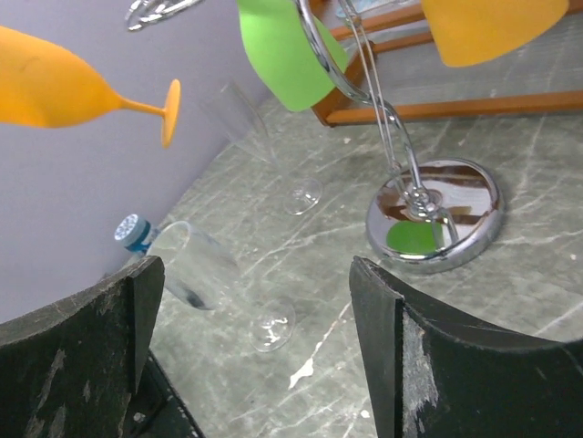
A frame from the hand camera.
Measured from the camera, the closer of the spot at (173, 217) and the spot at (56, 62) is the spot at (56, 62).
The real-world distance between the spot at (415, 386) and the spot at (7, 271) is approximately thirty-two inches.
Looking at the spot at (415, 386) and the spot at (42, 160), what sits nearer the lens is the spot at (415, 386).
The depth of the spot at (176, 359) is twenty-one inches.
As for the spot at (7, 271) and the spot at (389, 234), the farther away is the spot at (7, 271).
